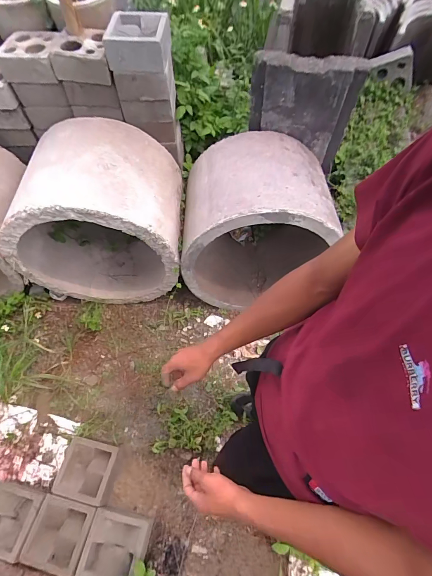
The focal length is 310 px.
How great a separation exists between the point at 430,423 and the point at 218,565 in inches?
49.80

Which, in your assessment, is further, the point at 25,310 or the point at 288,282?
the point at 25,310

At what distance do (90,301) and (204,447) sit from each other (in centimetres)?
88.6

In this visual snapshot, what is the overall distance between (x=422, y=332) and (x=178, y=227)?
3.793ft

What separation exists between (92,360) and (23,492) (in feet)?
1.793

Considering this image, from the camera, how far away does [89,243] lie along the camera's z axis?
1.588 meters

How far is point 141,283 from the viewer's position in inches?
65.31

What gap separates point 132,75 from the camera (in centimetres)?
108.9

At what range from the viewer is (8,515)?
1.153 metres

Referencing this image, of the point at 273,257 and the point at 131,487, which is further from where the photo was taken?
the point at 273,257

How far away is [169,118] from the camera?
4.221 feet

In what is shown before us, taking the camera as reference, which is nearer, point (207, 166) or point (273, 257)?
point (207, 166)

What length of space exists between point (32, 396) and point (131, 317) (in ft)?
1.806

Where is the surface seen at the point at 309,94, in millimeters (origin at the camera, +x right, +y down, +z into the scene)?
(359, -740, 1190)

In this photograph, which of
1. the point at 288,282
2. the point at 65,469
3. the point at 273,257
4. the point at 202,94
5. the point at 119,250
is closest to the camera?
the point at 288,282

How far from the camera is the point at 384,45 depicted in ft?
5.732

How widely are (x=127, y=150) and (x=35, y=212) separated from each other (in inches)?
16.04

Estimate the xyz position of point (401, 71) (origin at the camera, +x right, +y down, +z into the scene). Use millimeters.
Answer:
(986, -1150, 1653)

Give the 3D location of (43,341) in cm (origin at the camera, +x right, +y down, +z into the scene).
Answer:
(-85.7, 26.5, 154.4)

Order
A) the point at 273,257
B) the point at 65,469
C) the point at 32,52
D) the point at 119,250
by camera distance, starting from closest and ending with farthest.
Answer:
1. the point at 32,52
2. the point at 65,469
3. the point at 119,250
4. the point at 273,257

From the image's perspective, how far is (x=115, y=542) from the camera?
3.617 ft

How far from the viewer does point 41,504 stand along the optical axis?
1.138 m

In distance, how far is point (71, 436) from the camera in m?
1.309
